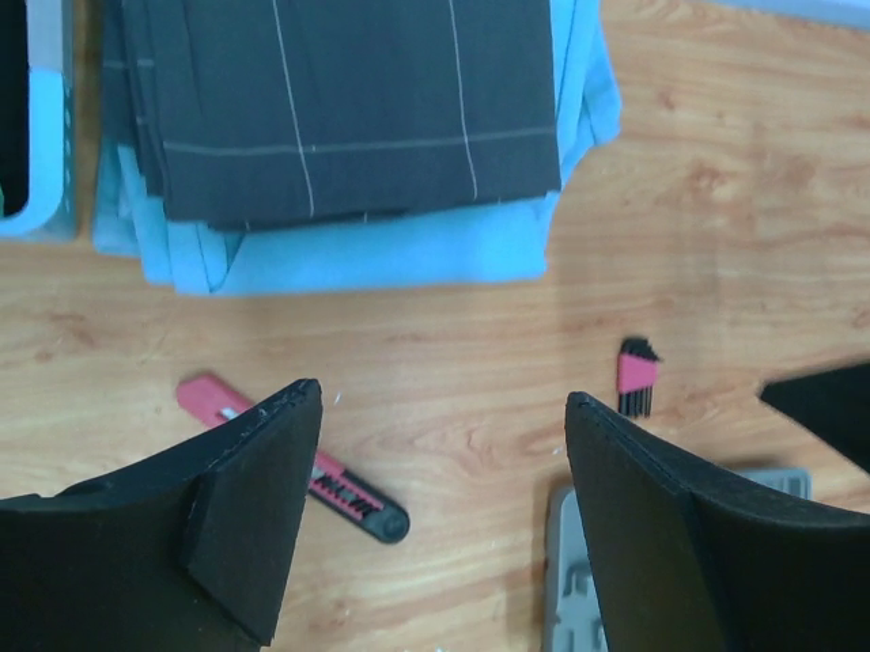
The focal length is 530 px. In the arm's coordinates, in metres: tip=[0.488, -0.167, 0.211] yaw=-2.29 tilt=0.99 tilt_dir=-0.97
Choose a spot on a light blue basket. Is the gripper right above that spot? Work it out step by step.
Light blue basket: pixel (46, 218)
Spot straight below the gripper: (332, 379)
Error right in the image ≈ -0.127 m
Error up in the image ≈ 0.063 m
Image right, in the arm's axes = (cos(yaw), sin(yaw)) = (cos(-2.29), sin(-2.29)) = (-0.659, -0.752)
Image up, in the arm's axes = (-sin(yaw), cos(yaw)) = (0.752, -0.659)
Move = error right × image right + error up × image up = -0.127 × (-0.659, -0.752) + 0.063 × (0.752, -0.659) = (0.131, 0.054) m
Target = tip + move = (0.488, -0.167) + (0.131, 0.054) = (0.619, -0.113) m
Distance to move = √(0.131² + 0.054²) = 0.142 m
Lined up (within 0.02 m)? 0.142 ≥ 0.02, so no
